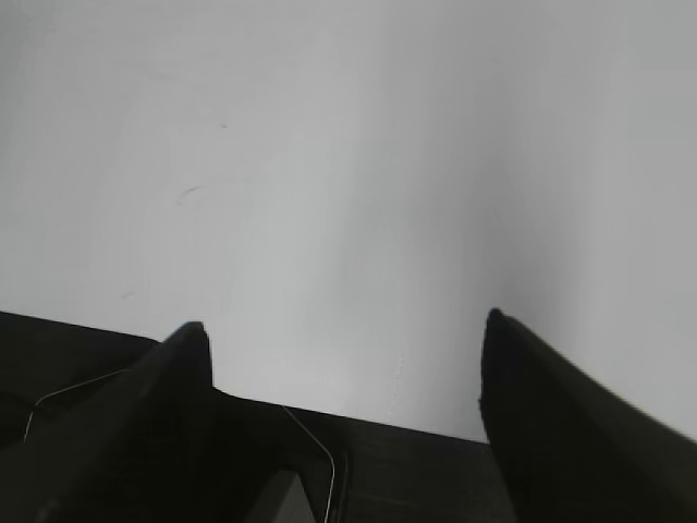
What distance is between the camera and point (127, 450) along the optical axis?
7.8 centimetres

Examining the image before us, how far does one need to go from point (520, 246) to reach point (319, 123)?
0.148m

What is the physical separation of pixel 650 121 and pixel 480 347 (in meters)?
0.178

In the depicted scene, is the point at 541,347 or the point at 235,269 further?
the point at 235,269

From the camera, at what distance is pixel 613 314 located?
31.8 centimetres

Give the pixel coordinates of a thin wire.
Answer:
(332,470)

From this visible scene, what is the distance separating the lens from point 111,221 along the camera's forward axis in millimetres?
338

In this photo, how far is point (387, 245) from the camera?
33.0 centimetres

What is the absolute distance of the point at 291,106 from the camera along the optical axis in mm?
348

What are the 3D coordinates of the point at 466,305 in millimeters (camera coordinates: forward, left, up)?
(322, -70, -38)

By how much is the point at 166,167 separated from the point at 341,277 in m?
0.133

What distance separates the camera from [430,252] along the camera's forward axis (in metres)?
0.329

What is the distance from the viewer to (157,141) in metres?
0.347

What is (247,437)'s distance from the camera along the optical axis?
0.322m

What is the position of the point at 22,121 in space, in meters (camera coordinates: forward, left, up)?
(0.352, 0.215, 0.079)

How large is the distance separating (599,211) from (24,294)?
1.169 feet

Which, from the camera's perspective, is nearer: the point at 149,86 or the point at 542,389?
the point at 542,389
